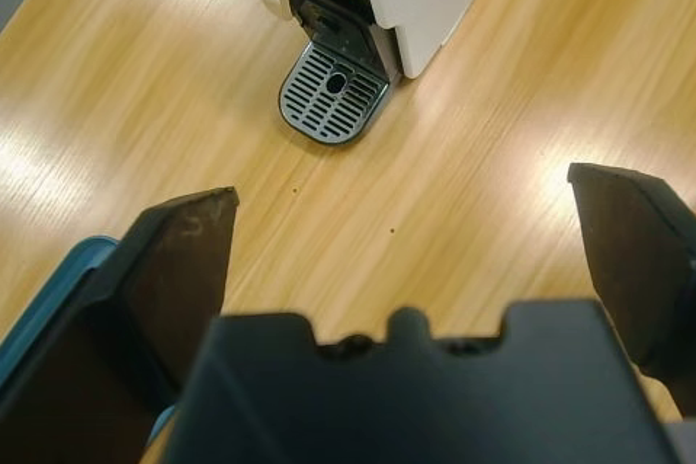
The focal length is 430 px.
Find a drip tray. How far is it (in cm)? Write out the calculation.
Position in the image: (329, 99)
Opposite edges: (288, 77), (370, 118)
Size in pixels = √((370 - 288)² + (118 - 77)²) = 92 px
True size ≈ 8.2 cm
Depth = focal length × true size / size in pixels = 430 × 8.2 / 92 = 38.3 cm
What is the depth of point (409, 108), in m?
0.39
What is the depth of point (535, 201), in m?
0.37
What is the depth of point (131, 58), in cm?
42.3
